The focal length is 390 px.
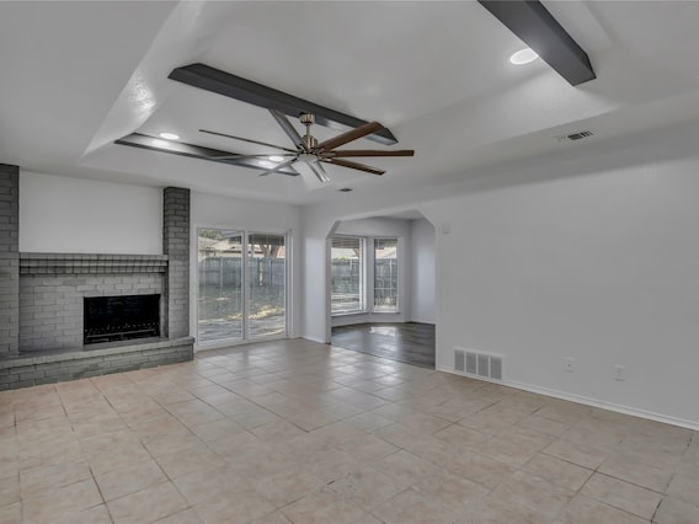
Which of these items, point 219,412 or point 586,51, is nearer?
point 586,51

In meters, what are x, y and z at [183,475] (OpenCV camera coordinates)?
(-1.09, 1.41, 2.62)

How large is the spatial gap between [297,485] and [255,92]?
2899mm

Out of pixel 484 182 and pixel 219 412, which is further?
pixel 484 182

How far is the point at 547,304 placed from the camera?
4.19 meters

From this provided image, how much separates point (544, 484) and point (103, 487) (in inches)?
109

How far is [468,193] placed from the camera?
4.92m

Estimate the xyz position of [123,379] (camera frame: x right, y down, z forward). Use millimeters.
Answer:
(-2755, 1434, 4838)

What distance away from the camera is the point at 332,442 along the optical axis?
308 cm

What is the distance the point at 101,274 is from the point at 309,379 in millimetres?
3321

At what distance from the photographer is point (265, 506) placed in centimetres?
227

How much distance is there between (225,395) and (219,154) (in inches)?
120

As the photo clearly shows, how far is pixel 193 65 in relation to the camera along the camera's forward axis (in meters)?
2.87

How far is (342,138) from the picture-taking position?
3.23 m

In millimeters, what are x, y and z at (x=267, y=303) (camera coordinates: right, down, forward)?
(-1511, 762, 7298)

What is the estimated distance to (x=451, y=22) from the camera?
2.46 m

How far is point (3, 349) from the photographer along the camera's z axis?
181 inches

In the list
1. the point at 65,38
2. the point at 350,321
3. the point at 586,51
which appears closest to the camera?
the point at 65,38

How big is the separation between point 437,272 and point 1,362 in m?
5.14

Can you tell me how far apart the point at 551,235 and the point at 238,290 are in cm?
497

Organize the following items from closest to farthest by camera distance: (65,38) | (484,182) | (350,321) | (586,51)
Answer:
(65,38)
(586,51)
(484,182)
(350,321)

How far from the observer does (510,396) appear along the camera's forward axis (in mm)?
4127

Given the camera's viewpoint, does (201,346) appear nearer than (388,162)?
No
